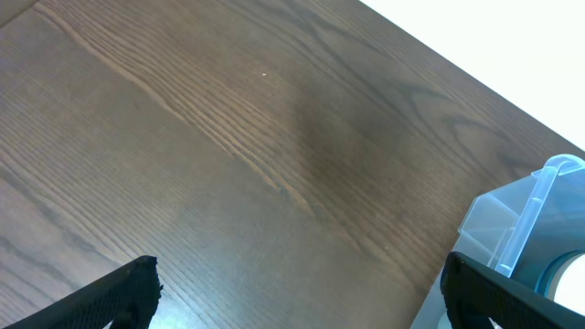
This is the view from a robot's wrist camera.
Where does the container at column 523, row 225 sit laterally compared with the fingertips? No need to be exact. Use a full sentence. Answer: The lateral move that lines the hand up with the container at column 523, row 225 is 23 centimetres right.
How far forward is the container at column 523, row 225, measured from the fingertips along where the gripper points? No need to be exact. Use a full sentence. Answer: The forward offset of the container at column 523, row 225 from the gripper's fingertips along the gripper's pointing direction is 16 centimetres.
